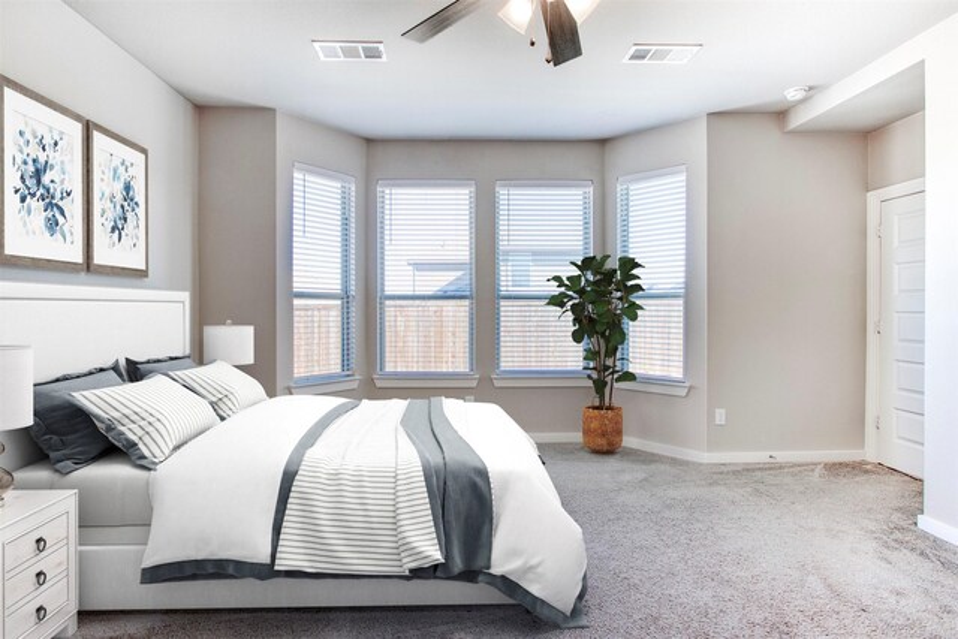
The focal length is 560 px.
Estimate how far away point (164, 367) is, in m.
2.920
